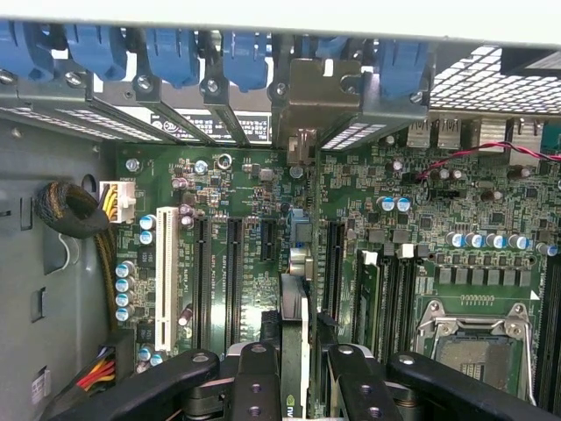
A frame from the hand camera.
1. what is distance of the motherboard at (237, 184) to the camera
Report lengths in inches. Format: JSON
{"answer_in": 8.4}
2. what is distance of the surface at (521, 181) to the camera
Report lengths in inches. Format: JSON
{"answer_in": 8.5}
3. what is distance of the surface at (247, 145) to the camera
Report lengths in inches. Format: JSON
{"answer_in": 8.1}
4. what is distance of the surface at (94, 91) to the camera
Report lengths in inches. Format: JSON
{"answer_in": 4.1}
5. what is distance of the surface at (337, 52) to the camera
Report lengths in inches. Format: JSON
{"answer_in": 3.8}
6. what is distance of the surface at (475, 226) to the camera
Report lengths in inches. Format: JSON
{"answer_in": 8.6}
